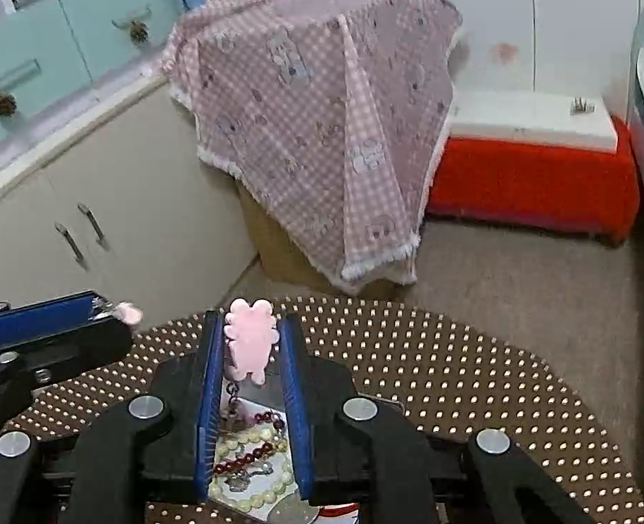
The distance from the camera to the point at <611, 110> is 124 centimeters.
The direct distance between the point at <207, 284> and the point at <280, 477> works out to 103 centimeters.
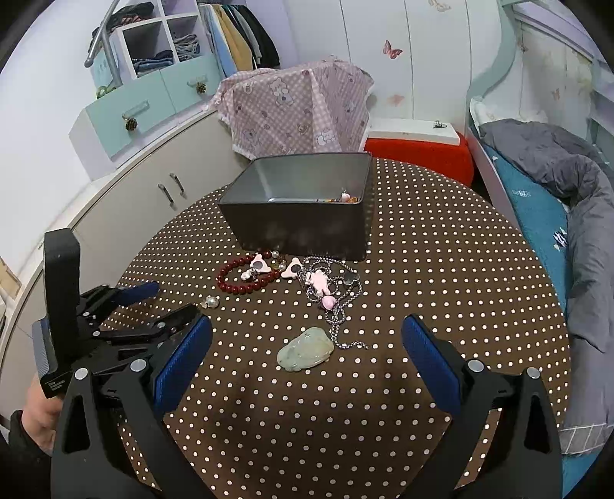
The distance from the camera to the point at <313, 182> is 28 centimeters.
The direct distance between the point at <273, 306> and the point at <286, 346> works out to 5 centimeters.
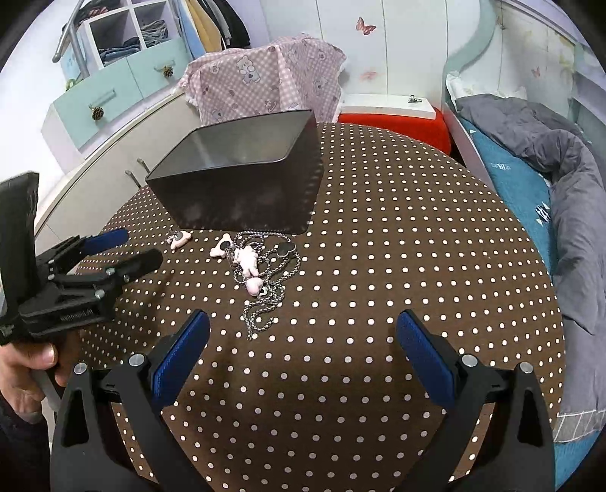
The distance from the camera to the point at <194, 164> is 17 centimeters.
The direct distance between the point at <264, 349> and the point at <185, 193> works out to 14 centimeters.
